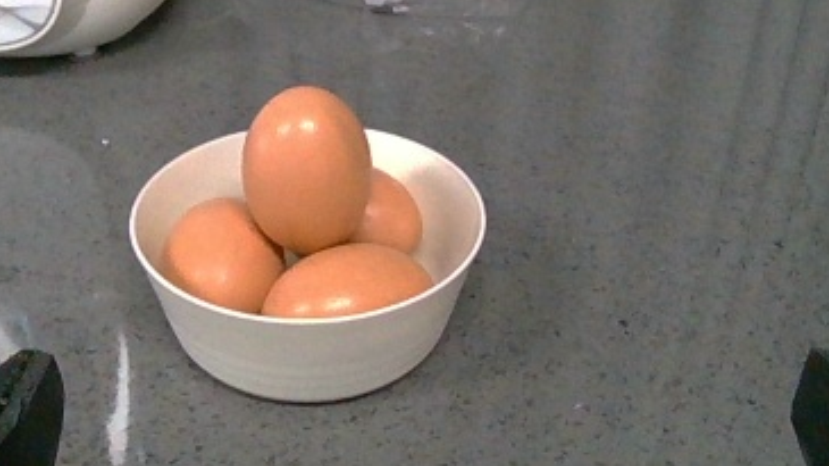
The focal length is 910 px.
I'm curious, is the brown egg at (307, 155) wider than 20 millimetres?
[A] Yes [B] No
[A]
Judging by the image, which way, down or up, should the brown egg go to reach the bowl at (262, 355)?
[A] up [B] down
[B]
